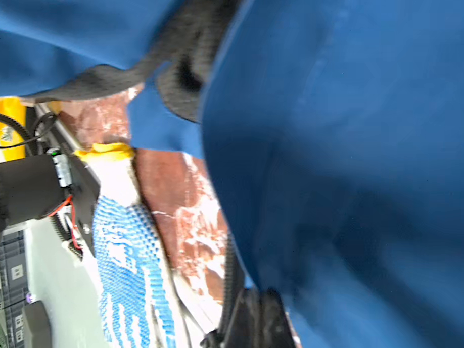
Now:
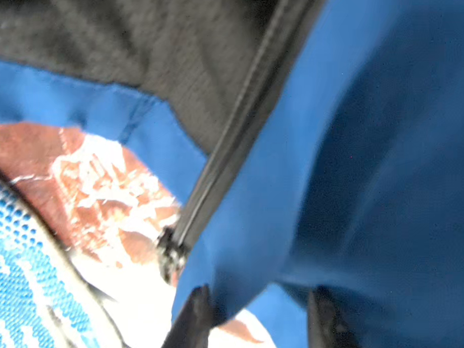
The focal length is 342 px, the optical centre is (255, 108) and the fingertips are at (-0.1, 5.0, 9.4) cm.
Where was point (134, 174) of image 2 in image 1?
[220, 232]
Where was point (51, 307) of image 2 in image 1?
[154, 307]
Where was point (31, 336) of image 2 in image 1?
[137, 325]
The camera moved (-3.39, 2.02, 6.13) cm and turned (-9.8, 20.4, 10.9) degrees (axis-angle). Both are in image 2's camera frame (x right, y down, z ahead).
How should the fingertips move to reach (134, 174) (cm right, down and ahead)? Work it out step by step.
In image 1: (220, 232)
Lens distortion: small, but non-square pixels can throw off triangulation
Depth: about 12.6 cm
Right of the camera = (x - centre x) * depth / focal length = (134 - 255) * 12.6 / 342 = -4.5 cm
Down from the camera = (y - centre y) * depth / focal length = (174 - 108) * 12.6 / 342 = 2.4 cm
Offset = (right, down, depth) - fingertips = (-4.5, 2.4, 12.6) - (-0.1, 5.0, 9.4) = (-4.4, -2.6, 3.2) cm
Is that point where the fingertips would close? no
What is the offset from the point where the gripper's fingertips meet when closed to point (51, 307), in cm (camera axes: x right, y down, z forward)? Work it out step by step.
In image 1: (154, 307)
Lens distortion: small, but non-square pixels can throw off triangulation
Depth: about 17.9 cm
Right of the camera: about -10.7 cm
Down from the camera: about 9.7 cm
Offset = (right, down, depth) - fingertips = (-10.7, 9.7, 17.9) - (-0.1, 5.0, 9.4) = (-10.6, 4.7, 8.5) cm
Is that point where the fingertips would close? no
